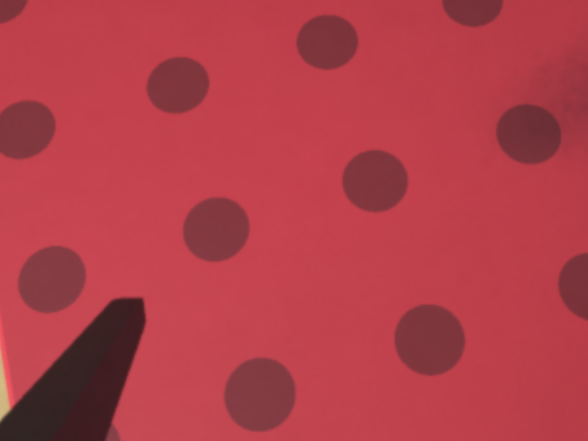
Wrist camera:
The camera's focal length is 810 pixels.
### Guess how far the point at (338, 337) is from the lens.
7 inches

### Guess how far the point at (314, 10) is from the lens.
8 inches

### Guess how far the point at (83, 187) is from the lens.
8 inches

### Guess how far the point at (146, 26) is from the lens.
9 inches

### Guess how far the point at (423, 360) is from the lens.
7 inches

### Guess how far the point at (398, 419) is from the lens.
7 inches

